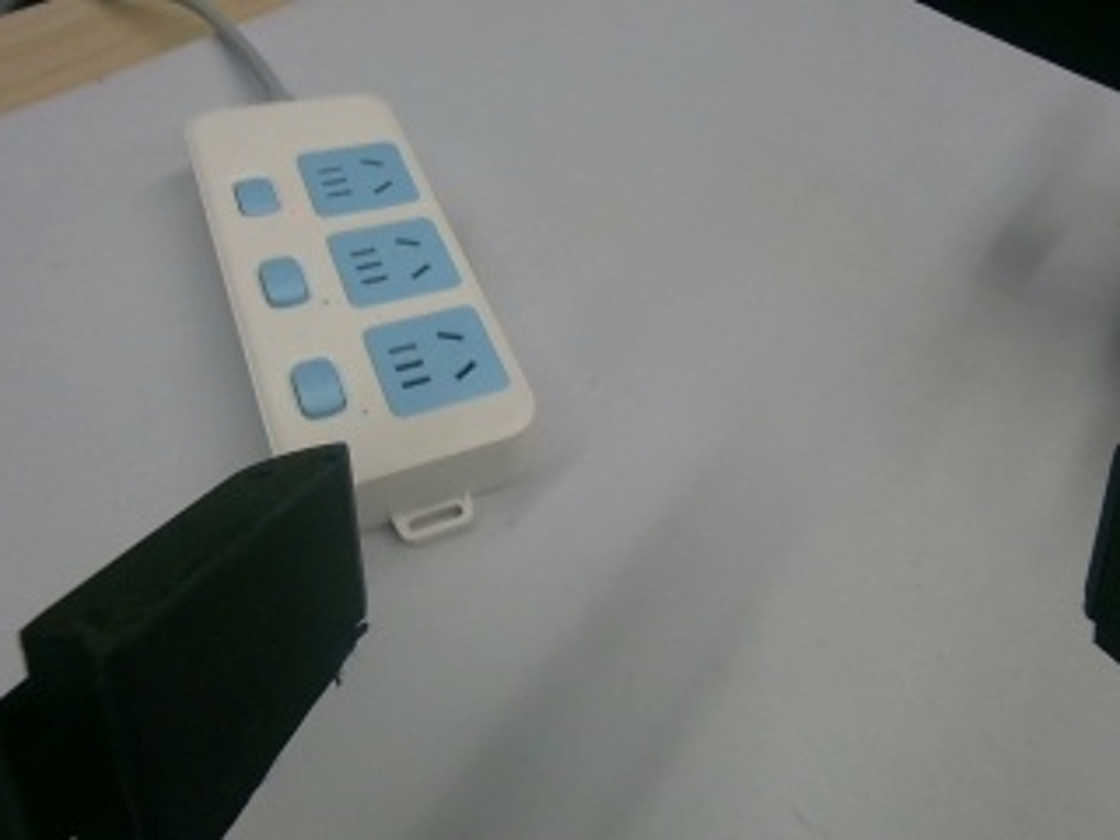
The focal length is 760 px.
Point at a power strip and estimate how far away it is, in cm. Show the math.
Pixel: (383, 369)
Opposite edges: (246, 346), (475, 280)
Size in pixels = sqrt((475 - 246)^2 + (346 - 280)^2) = 238 px
Real size ≈ 6.9 cm
Distance = focal length * real size / size in pixels = 760 * 6.9 / 238 = 22.0 cm
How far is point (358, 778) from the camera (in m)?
0.182
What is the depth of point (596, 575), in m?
0.222
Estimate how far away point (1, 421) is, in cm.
21.6
